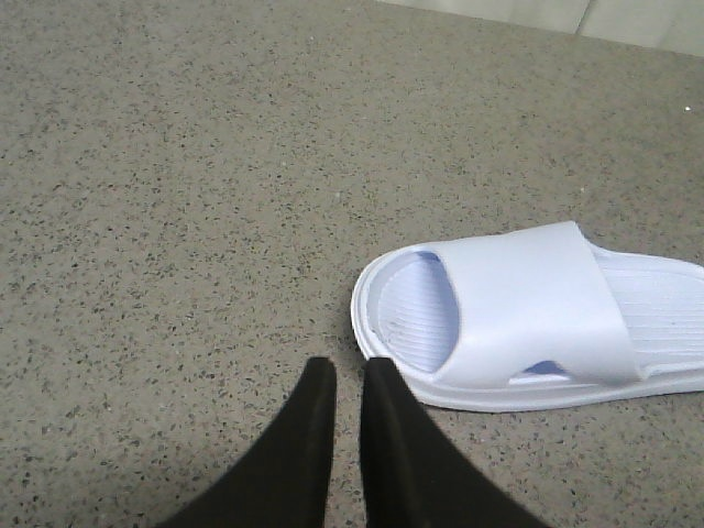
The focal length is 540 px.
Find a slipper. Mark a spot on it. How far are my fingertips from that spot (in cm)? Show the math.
Where the fingertips would meet: at (350, 396), depth ~ 11.6 cm
Slipper: at (529, 319), depth ~ 25.7 cm
Ahead = object depth - fingertip depth = 25.7 - 11.6 = 14.1 cm
Right of the fingertips ~ 8.4 cm
Down from the fingertips ~ 0.4 cm
Total distance = sqrt(ahead**2 + right**2 + down**2) = sqrt(14.1**2 + 8.4**2 + 0.4**2) = 16.4 cm
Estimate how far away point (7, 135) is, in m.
0.336
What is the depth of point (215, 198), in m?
0.333
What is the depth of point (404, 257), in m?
0.297
